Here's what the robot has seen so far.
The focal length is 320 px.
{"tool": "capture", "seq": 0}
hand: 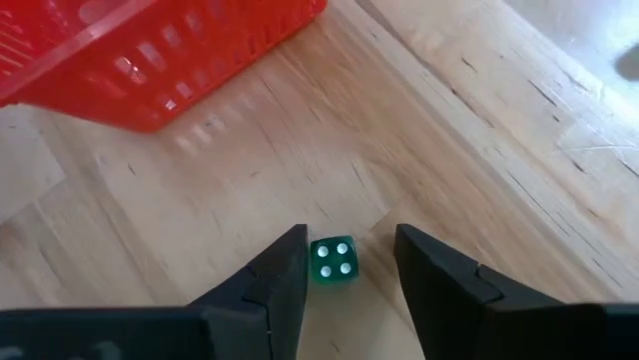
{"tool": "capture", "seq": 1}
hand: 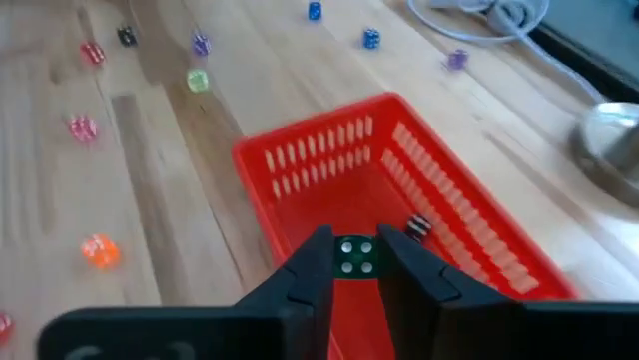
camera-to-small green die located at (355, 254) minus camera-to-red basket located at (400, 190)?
Approximately -0.13 m.
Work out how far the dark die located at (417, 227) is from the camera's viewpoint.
I'd estimate 0.20 m.
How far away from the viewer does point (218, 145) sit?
Close to 0.25 m.
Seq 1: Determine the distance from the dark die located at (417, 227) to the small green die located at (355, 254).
Roughly 0.12 m in a straight line.
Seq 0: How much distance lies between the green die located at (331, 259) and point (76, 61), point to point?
The distance is about 0.08 m.
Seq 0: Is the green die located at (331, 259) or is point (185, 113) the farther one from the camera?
Point (185, 113) is further away.
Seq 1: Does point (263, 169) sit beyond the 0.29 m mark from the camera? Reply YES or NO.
NO
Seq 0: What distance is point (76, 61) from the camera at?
About 0.07 m.
